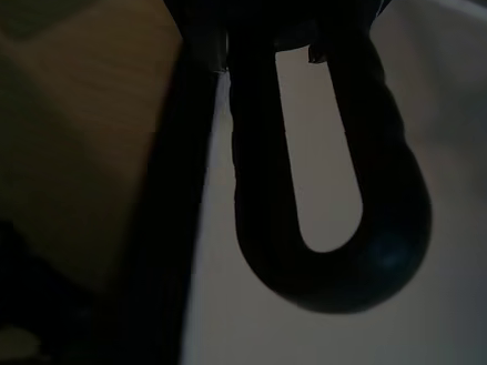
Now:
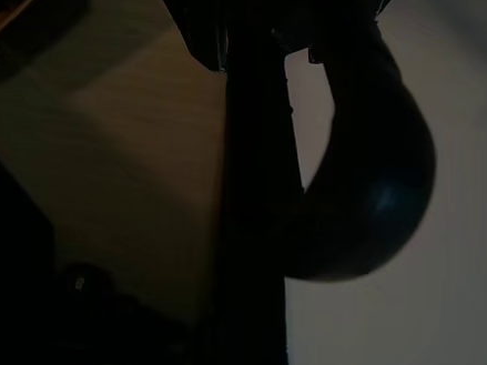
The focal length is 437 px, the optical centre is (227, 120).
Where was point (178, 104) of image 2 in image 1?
[121, 71]
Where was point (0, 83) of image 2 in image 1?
out of view
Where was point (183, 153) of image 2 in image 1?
[119, 121]
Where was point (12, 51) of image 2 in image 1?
out of view
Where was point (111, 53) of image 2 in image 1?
[60, 5]
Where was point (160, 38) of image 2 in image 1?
out of view
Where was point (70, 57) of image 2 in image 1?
[15, 0]
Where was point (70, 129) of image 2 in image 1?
[4, 76]
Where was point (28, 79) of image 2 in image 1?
out of view
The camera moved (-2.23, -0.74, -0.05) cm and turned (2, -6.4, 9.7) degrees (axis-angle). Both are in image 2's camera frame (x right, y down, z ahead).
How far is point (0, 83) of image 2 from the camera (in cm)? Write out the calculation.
Same point in image 1: out of view, so can't triangulate
Depth ≈ 83.6 cm
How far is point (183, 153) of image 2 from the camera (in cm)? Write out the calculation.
Same point in image 1: (119, 121)
Lens distortion: small
With the camera's turn undone = (119, 121) rotated by (-2, 6.4, -9.7) degrees = (172, 150)
Disparity in x = 172 - 183 = -11 px
Pixels from centre = 172 - 227 = -55 px
Depth = (focal length * move right - pixels from centre * move ahead) / disparity = (437 * (-2.23) - (-55) * (-0.05)) / (-11) = (-974.51 - 2.75) / (-11) = -977.26 / (-11) = 88.8 cm
